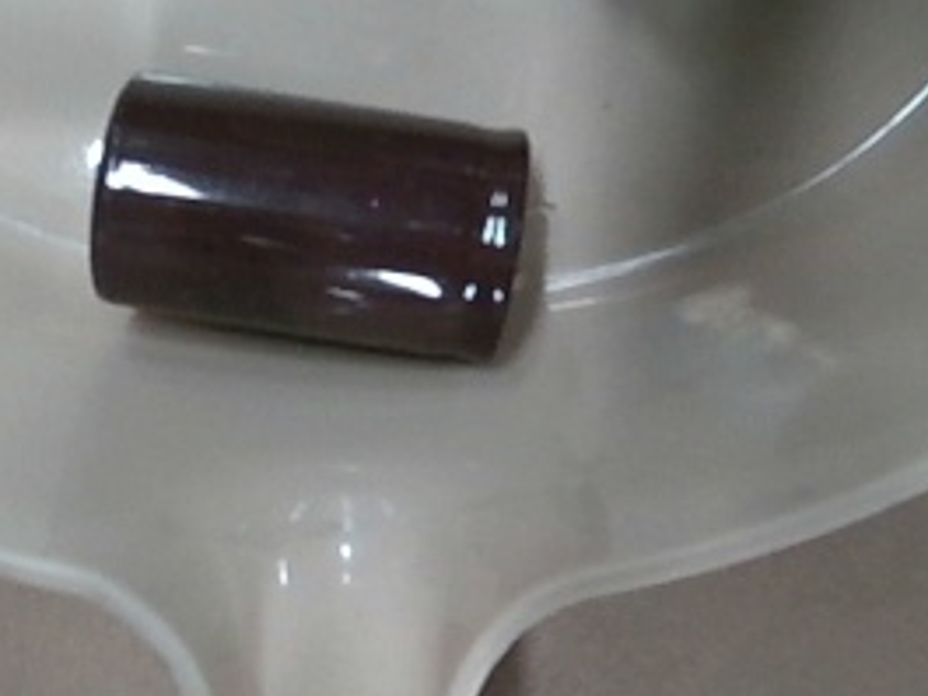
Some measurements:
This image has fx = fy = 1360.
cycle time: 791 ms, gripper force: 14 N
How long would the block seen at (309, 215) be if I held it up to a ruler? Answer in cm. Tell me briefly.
It measures roughly 5.2 cm.
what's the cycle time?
791 ms
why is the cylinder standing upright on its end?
It isn't, it's lying on its side.
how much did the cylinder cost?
Can't tell from a photo.
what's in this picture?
A shiny dark brown cylinder lying on its side in a pale, glossy dish-like container with a narrow channel or handle at the bottom of the frame.
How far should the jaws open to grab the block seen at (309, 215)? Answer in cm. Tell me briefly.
Maybe 3.0 cm.
